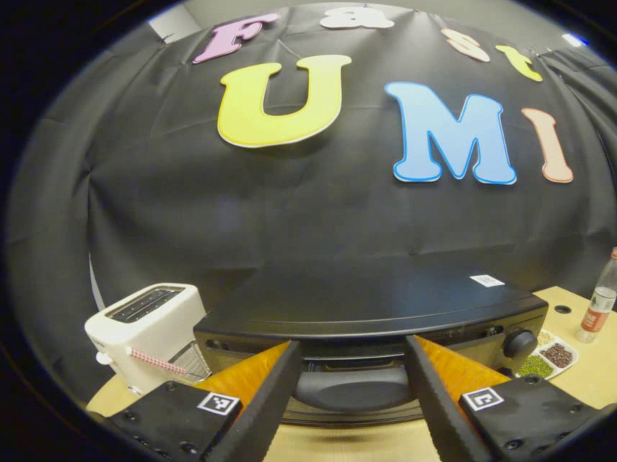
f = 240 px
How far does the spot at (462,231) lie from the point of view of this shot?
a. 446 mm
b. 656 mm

a

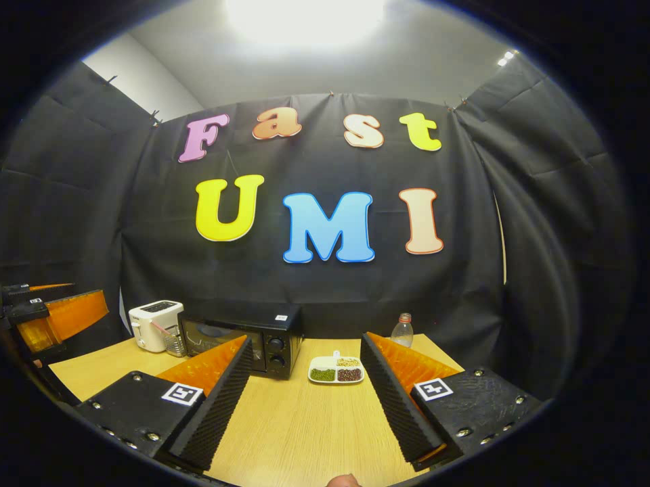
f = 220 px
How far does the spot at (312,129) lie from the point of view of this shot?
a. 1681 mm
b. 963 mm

b

